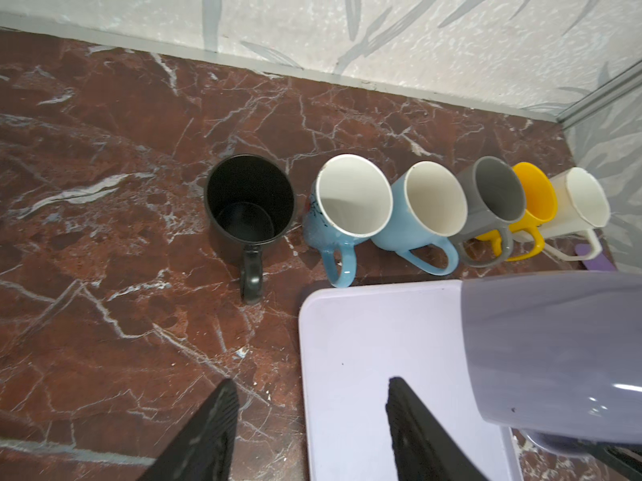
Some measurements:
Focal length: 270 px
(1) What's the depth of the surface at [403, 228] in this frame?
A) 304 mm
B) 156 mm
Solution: A) 304 mm
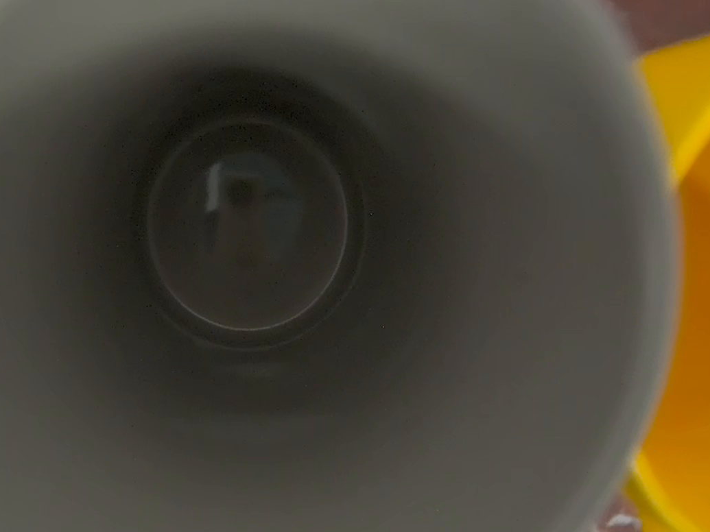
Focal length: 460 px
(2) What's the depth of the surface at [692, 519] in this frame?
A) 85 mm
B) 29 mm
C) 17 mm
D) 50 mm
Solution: A) 85 mm
